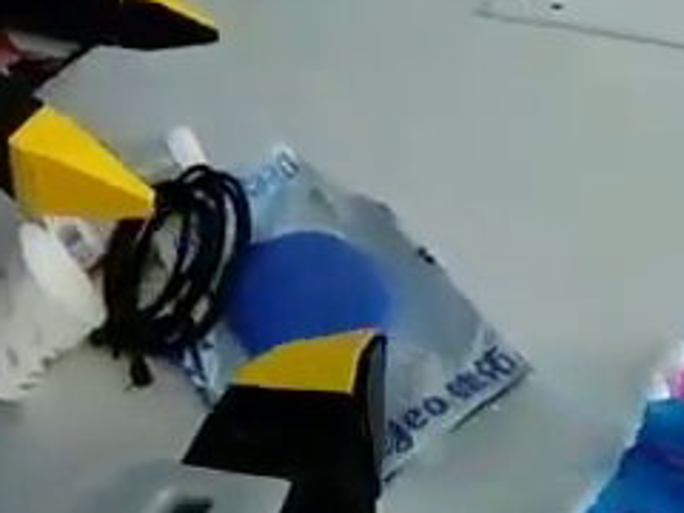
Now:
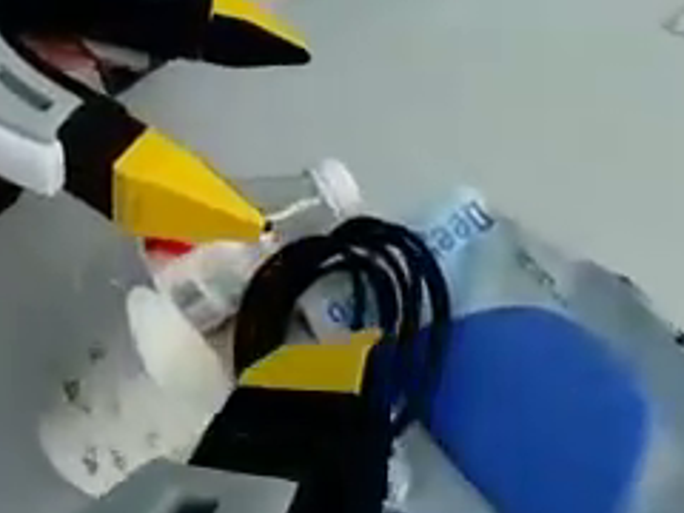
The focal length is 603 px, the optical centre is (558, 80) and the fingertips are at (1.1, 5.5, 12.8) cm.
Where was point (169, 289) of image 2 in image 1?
[57, 231]
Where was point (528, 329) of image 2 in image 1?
[310, 247]
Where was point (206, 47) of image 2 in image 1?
[121, 33]
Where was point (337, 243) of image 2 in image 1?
[177, 188]
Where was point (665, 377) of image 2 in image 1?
[407, 279]
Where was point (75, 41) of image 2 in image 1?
[1, 35]
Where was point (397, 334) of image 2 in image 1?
[208, 256]
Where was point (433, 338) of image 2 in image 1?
[233, 257]
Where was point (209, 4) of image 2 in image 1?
out of view
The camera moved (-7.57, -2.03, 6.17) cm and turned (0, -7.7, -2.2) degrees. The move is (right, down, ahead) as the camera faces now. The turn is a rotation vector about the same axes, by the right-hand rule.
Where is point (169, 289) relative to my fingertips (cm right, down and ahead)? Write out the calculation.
In image 1: (57, 231)
Lens distortion: noticeable, but triangulation still works here
Corrected for the turn = (57, 231) rotated by (0, 7.7, 2.2) degrees = (176, 201)
Shift in y = 201 − 289 = -88 px
Pixels from centre = 201 − 80 = 121 px
Depth = (focal length × move down − pixels from centre × move ahead) ÷ shift = (603 × (-2.03) − 121 × 6.17) ÷ (-88) = (-1224.09 − 746.57) ÷ (-88) = -1970.66 ÷ (-88) = 22.4 cm
Right of the camera ≈ -18.0 cm
Down from the camera ≈ 9.7 cm
From the fingertips = (right, down, depth) − fingertips = (-18.0, 9.7, 22.4) − (1.1, 5.5, 12.8) = (-19.1, 4.2, 9.6) cm
Is that point where the fingertips would close? no
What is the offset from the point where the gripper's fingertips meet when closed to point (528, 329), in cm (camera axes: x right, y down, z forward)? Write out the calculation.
In image 1: (310, 247)
Lens distortion: too large to triangulate
Estimated depth ≈ 22.6 cm
Right of the camera ≈ -1.2 cm
Down from the camera ≈ 9.9 cm
From the fingertips = (right, down, depth) − fingertips = (-1.2, 9.9, 22.6) − (1.1, 5.5, 12.8) = (-2.3, 4.4, 9.8) cm
Is that point where the fingertips would close? no
